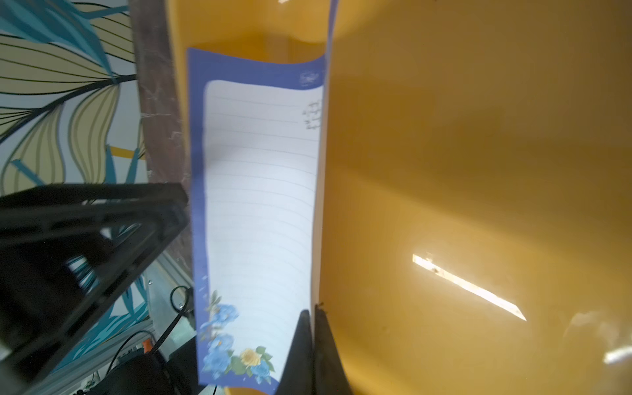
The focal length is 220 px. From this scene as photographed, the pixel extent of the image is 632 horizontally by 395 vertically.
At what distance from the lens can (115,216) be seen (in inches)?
3.91

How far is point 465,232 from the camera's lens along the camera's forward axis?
12.1 centimetres

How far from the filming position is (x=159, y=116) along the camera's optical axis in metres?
0.321

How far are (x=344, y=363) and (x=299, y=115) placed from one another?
0.197 m

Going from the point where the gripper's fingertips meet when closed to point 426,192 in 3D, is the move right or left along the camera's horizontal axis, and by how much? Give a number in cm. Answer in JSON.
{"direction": "right", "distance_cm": 6.7}

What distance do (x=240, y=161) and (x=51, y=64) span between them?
40.1 cm

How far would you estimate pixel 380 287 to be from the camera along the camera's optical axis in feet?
0.522

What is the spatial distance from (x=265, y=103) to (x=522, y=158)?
5.28 inches

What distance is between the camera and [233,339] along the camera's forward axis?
0.524 feet

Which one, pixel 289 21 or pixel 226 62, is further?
pixel 289 21

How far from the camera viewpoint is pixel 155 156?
35.9 cm

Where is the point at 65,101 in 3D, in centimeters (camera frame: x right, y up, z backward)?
(-37.5, 13.2, -33.9)

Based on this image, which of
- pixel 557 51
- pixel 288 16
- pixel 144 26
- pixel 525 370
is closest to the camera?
pixel 557 51

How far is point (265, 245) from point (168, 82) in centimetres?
26.5

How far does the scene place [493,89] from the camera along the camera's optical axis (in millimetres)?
102

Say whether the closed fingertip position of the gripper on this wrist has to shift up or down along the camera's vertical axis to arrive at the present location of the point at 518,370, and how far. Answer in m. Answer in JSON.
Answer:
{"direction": "down", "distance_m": 0.038}

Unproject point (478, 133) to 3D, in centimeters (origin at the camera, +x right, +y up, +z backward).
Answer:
(8.3, 2.8, -10.9)

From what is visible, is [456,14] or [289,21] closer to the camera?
[456,14]

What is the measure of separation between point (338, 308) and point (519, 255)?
126 mm

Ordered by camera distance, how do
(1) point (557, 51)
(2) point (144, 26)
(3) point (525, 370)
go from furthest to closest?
(2) point (144, 26)
(3) point (525, 370)
(1) point (557, 51)

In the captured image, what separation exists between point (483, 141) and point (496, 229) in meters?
0.042

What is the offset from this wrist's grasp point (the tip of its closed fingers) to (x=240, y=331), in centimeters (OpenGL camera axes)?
(-5.0, -4.0, -6.3)

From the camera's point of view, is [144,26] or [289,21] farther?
[144,26]

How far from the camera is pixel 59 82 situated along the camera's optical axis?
0.327m

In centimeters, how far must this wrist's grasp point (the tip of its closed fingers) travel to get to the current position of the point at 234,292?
8.0

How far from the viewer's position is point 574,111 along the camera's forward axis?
0.292 ft

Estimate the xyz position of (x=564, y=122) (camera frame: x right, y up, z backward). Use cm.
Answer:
(10.5, 2.8, -9.1)
